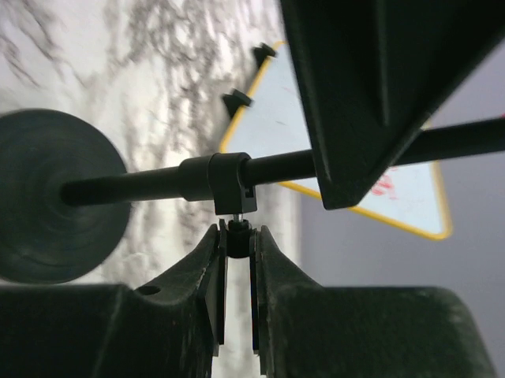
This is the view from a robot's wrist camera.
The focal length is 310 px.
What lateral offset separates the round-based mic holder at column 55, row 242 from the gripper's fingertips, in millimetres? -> 117 millimetres left to line up with the round-based mic holder at column 55, row 242.
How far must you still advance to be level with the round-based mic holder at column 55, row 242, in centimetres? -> Estimated 1.7 centimetres.
